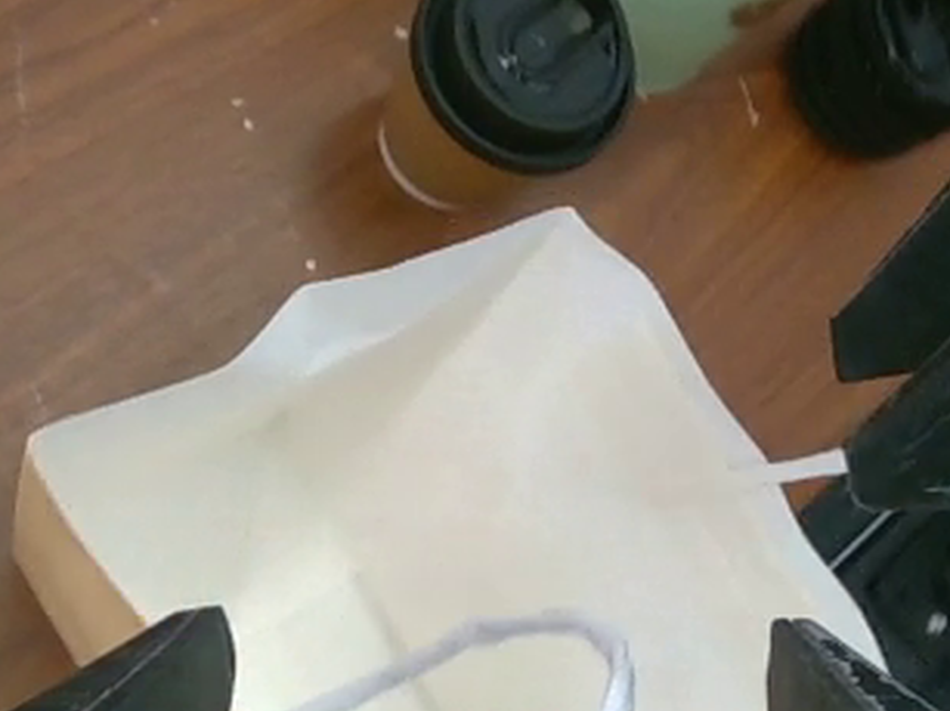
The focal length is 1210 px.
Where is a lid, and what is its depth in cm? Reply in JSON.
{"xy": [518, 32], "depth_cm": 43.8}
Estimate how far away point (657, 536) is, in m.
0.252
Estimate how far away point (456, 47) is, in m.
0.425
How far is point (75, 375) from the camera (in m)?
0.452
